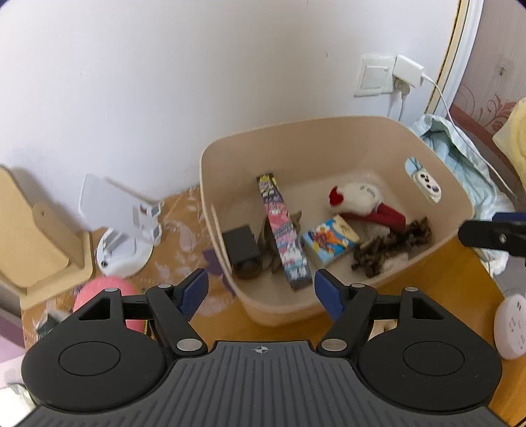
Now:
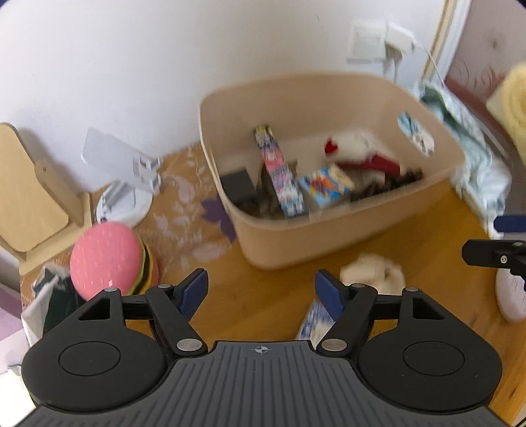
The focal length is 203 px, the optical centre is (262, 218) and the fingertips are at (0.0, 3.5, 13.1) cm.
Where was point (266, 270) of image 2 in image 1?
[267, 325]
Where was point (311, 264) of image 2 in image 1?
[312, 320]
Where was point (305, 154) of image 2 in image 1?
[310, 204]
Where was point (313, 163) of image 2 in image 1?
[317, 215]
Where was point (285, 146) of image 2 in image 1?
[289, 194]
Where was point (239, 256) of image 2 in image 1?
[241, 311]
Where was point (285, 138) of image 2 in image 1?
[289, 185]
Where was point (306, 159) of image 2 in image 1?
[310, 210]
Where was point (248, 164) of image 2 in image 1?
[251, 220]
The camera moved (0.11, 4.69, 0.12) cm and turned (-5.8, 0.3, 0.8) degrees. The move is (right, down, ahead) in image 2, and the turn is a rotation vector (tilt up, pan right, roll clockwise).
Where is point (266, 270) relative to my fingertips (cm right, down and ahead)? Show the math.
Same point in image 1: (267, 325)
Lens distortion: too large to triangulate
Depth by eye ≈ 23.3 cm
Right of the camera = (x − centre x) × depth / focal length = (266 − 262) × 23.3 / 203 = 0.5 cm
Down from the camera = (y − centre y) × depth / focal length = (270 − 218) × 23.3 / 203 = 6.0 cm
Offset = (right, down, depth) − fingertips = (0.5, 6.0, 23.3) − (0.0, 3.5, 13.1) = (0.5, 2.5, 10.2) cm
Is that point where the fingertips would close? no
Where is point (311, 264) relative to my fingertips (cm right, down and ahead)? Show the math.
Same point in image 1: (312, 320)
Lens distortion: too large to triangulate
Depth by eye ≈ 23.6 cm
Right of the camera ≈ 5.9 cm
Down from the camera ≈ 5.5 cm
Offset = (right, down, depth) − fingertips = (5.9, 5.5, 23.6) − (0.0, 3.5, 13.1) = (5.9, 2.0, 10.5) cm
Is that point where the fingertips would close? no
